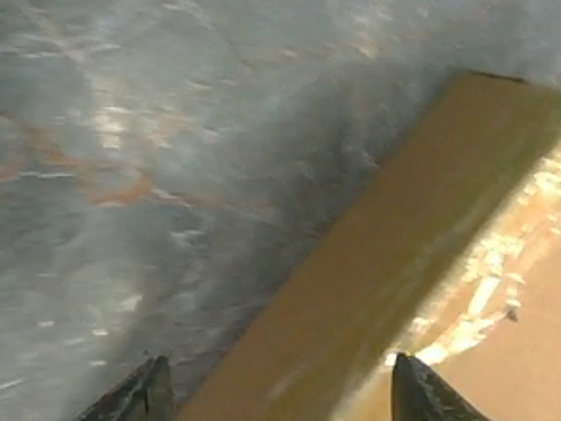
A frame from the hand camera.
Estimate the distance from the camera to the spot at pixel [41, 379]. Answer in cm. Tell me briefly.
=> About 18.2 cm from the camera.
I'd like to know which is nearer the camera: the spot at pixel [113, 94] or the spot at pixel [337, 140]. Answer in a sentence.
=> It's the spot at pixel [113, 94].
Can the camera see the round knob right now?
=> no
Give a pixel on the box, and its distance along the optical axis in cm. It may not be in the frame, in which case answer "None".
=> [471, 341], 17.6 cm
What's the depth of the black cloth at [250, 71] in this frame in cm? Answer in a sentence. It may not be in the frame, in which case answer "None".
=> None
